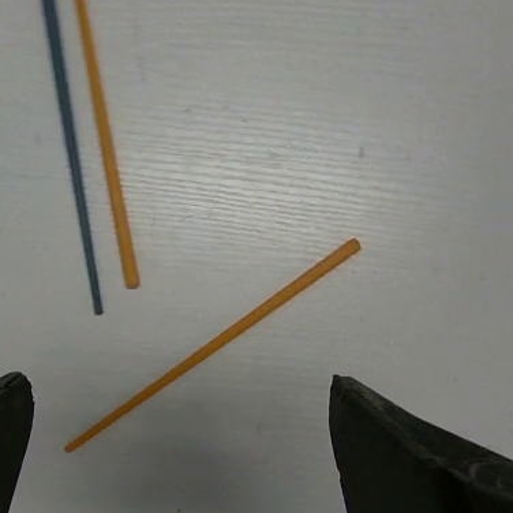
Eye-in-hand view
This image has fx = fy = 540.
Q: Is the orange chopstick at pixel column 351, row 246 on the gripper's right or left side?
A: right
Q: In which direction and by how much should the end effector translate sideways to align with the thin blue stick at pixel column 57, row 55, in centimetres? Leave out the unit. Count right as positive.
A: -6.7
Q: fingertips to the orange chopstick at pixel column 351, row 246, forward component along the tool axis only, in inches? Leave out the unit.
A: 4.9
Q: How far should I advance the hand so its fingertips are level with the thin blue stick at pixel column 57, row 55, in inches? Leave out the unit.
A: 7.7
